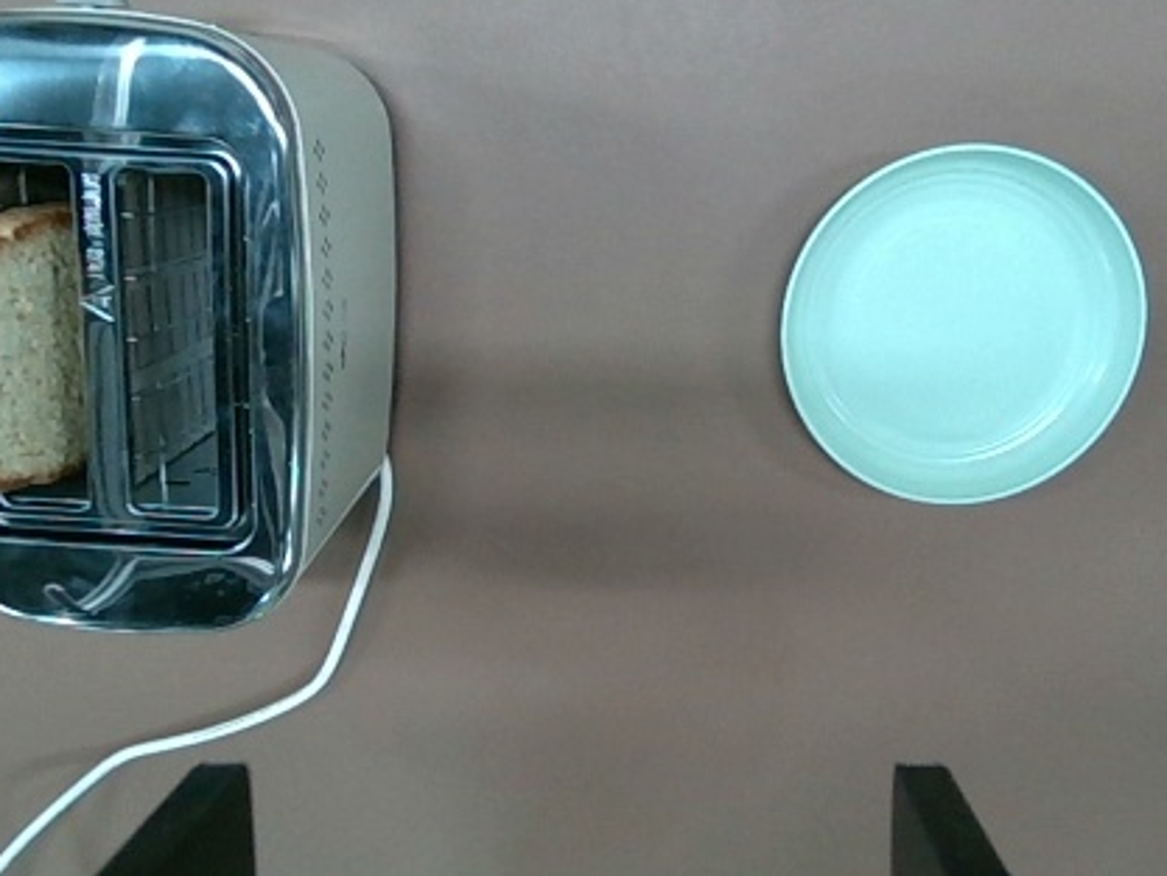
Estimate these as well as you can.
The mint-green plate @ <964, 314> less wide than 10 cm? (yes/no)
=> no
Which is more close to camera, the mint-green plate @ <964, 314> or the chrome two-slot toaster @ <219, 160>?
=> It's the chrome two-slot toaster.
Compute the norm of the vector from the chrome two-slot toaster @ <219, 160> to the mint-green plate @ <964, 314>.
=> I get 15.5 in.
